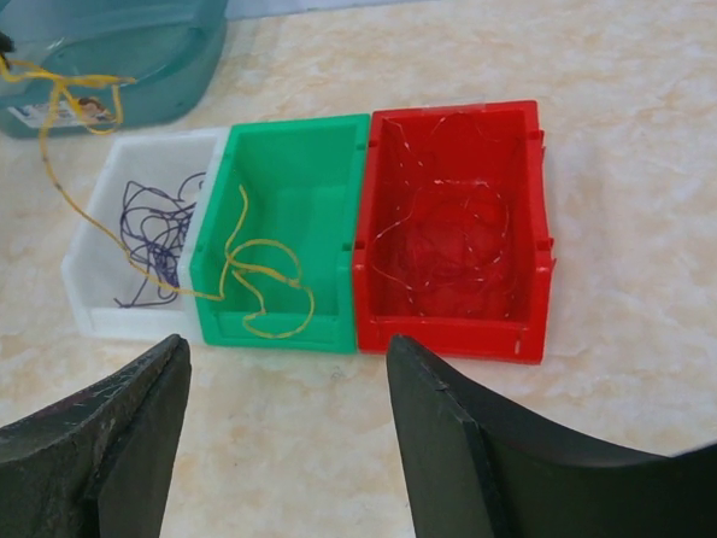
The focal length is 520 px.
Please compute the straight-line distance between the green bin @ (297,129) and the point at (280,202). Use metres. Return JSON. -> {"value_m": 0.083}
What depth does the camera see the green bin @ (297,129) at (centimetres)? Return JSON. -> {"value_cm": 42.1}
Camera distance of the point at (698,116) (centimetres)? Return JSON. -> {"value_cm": 44.6}
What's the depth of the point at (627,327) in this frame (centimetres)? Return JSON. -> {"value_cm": 37.3}
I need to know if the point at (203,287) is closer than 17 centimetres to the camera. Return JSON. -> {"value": false}
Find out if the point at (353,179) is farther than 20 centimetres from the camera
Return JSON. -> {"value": true}
